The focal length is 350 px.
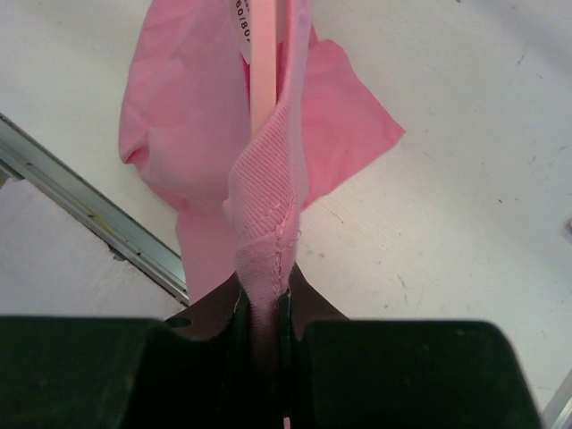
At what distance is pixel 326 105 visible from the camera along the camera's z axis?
1.402 ft

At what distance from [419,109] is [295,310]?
0.426 m

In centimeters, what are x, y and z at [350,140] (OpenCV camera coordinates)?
(8.0, -9.8, 43.5)

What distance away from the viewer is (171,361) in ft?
0.151

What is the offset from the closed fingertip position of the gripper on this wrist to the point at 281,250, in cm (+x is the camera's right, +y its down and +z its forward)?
(0.5, -0.8, -5.7)

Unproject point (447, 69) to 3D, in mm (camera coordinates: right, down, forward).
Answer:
(207, -194, 447)

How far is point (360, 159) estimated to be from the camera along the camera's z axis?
17.10 inches

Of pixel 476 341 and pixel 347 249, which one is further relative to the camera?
pixel 347 249

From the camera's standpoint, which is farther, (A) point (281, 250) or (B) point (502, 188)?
(B) point (502, 188)

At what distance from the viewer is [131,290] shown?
1.379 ft

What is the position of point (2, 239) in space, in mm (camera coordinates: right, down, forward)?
(-346, 25, 421)

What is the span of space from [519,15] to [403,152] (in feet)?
0.793

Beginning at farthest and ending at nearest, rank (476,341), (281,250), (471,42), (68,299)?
(471,42), (68,299), (281,250), (476,341)

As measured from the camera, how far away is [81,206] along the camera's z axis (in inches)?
16.85

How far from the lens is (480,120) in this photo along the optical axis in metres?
0.443

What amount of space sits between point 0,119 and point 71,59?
117 millimetres

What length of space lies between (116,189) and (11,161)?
140 millimetres

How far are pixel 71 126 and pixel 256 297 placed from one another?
44.5 cm

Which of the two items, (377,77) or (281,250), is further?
(377,77)

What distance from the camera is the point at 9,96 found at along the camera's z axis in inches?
17.05

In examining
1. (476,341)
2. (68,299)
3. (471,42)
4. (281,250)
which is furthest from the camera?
(471,42)

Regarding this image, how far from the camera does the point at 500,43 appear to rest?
17.72 inches

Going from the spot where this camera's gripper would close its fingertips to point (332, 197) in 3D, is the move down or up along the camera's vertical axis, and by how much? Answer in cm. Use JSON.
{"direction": "up", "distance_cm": 4.5}

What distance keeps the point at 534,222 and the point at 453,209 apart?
10.6 centimetres

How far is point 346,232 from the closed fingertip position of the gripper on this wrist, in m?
0.292

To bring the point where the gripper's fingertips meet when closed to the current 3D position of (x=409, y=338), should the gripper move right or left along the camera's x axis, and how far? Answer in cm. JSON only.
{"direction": "right", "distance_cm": 1.8}

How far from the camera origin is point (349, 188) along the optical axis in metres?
0.434
